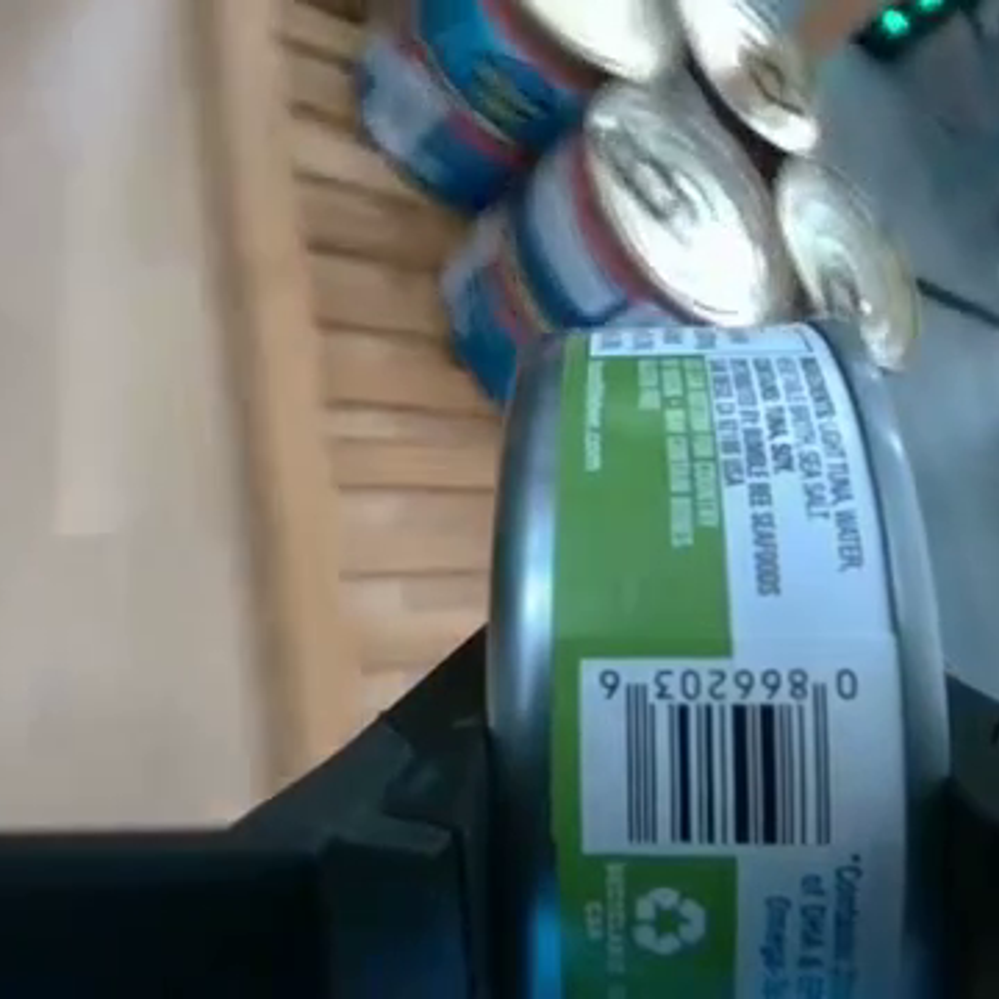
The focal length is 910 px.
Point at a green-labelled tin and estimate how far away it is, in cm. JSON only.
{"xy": [714, 586], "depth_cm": 7.2}
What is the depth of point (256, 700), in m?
0.24
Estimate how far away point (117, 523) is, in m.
0.23
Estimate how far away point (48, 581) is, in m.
0.21
